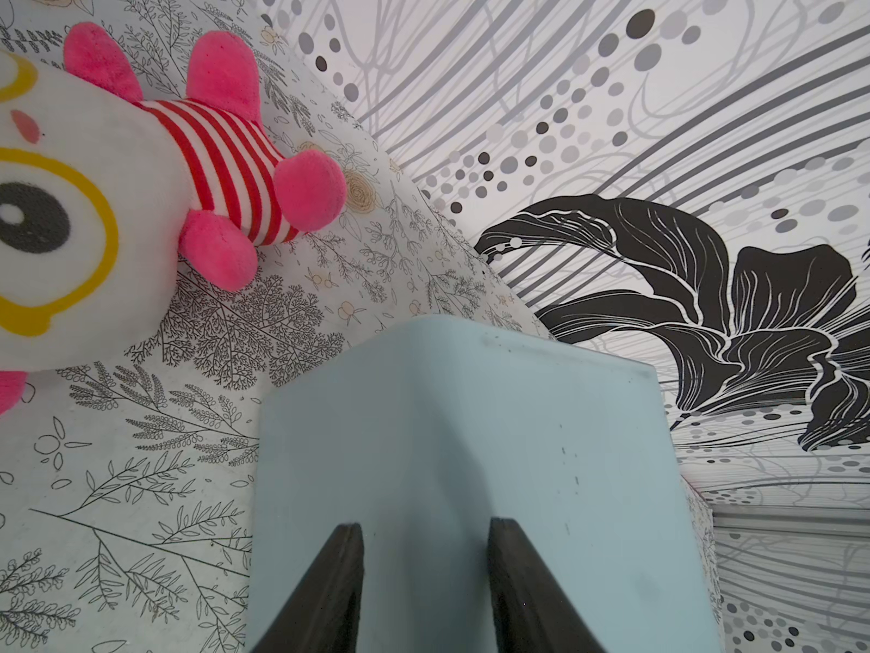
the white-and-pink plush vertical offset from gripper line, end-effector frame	up 0.070 metres
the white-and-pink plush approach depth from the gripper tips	0.064 metres
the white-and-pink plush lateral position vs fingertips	left 0.137 metres
